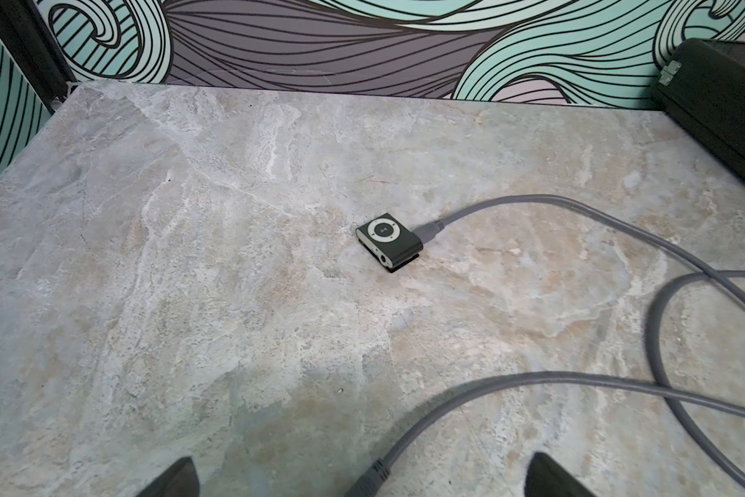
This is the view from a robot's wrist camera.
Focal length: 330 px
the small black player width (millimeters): 41
